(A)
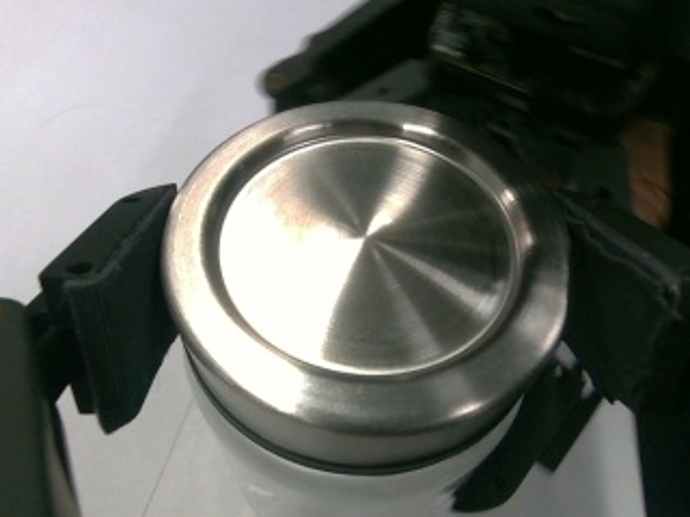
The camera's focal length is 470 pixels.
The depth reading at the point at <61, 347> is 7.2 cm.
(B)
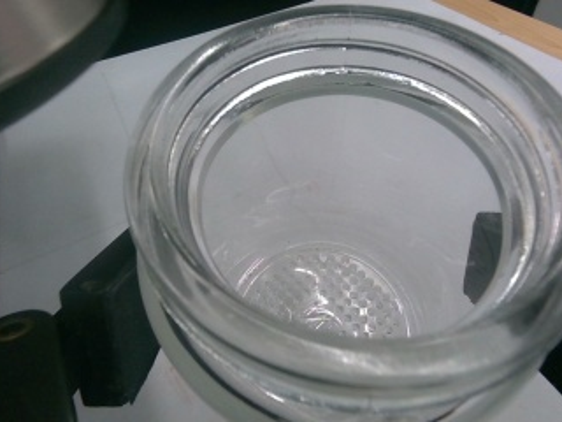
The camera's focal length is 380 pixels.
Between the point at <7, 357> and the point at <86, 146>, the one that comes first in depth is the point at <7, 357>.
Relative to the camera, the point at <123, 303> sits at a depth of 6.9 cm.
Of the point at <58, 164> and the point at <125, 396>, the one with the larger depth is the point at <58, 164>.
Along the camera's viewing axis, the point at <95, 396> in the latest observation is 6.9 cm out.
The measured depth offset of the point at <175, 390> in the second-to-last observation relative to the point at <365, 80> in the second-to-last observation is 7.2 cm.
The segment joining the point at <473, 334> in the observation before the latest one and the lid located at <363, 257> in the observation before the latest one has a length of 2.2 cm.
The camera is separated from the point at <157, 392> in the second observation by 19.4 cm.
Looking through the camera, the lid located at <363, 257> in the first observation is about 8.1 cm away.
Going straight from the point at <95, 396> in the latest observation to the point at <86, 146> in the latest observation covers 30.8 cm.
